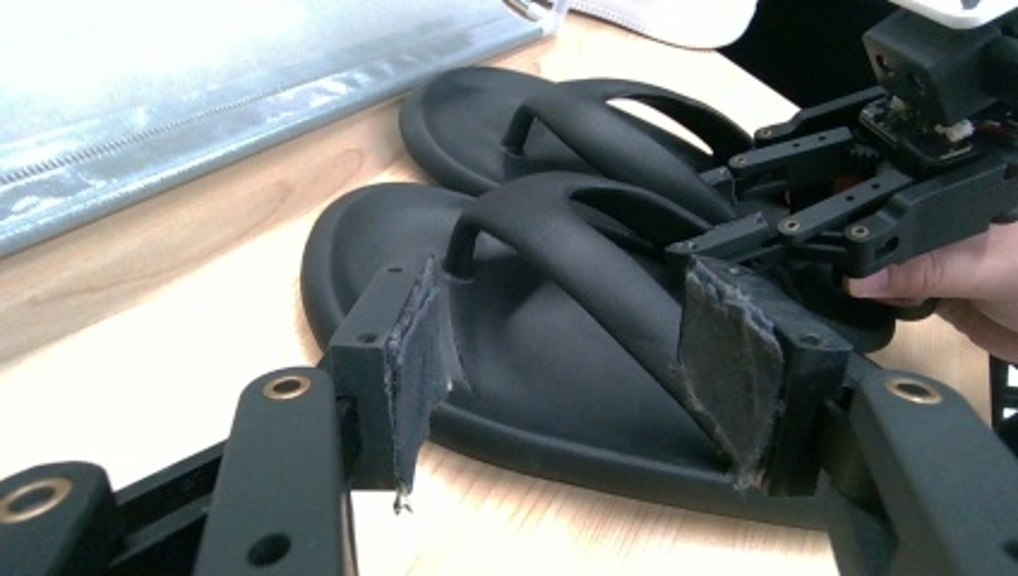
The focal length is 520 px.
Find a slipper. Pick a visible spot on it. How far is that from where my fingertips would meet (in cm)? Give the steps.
Where the fingertips would meet: pixel (553, 322), depth: about 11.4 cm
Slipper: pixel (560, 409), depth: about 18.3 cm
Forward = object depth - fingertip depth = 18.3 - 11.4 = 6.9 cm
Right of the fingertips: about 0.8 cm
Down from the fingertips: about 3.5 cm
Total distance = sqrt(forward^2 + right^2 + down^2) = sqrt(6.9^2 + 0.8^2 + 3.5^2) = 7.8 cm
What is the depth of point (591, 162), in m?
0.229
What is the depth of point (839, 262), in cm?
19.9
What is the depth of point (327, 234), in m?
0.198
